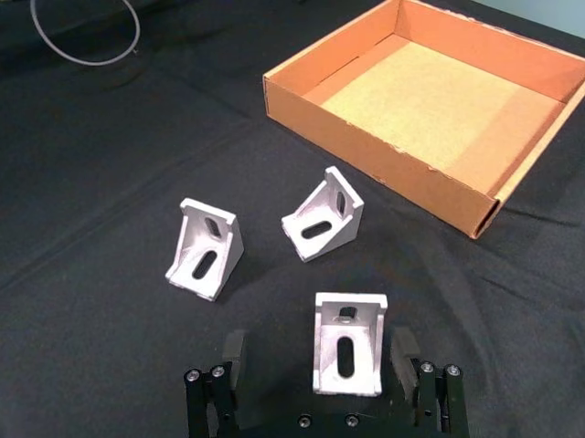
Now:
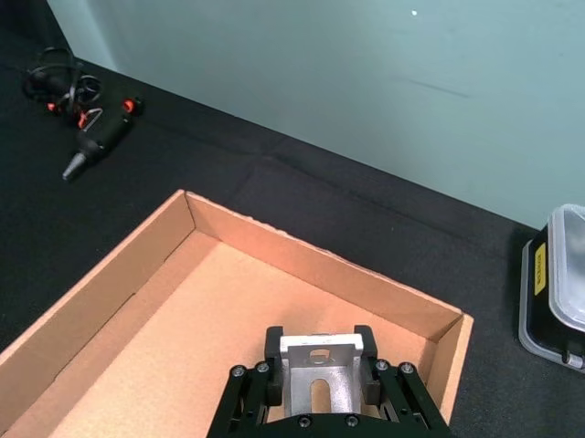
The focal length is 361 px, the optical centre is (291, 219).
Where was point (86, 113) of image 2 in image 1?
out of view
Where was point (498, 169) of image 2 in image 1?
out of view
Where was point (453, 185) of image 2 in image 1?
hidden
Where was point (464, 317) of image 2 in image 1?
out of view
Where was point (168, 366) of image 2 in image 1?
[386, 88]
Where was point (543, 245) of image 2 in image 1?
out of view
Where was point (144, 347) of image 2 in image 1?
[370, 79]
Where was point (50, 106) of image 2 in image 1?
out of view
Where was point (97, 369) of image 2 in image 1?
[343, 83]
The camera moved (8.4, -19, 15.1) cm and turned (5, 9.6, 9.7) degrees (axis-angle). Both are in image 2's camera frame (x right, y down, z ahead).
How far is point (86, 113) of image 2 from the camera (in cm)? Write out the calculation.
Match in image 1: out of view, so can't triangulate
Depth by eye ≈ 34.0 cm
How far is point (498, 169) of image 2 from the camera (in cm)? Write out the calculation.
Match in image 1: out of view, so can't triangulate
Depth by eye ≈ 54.8 cm
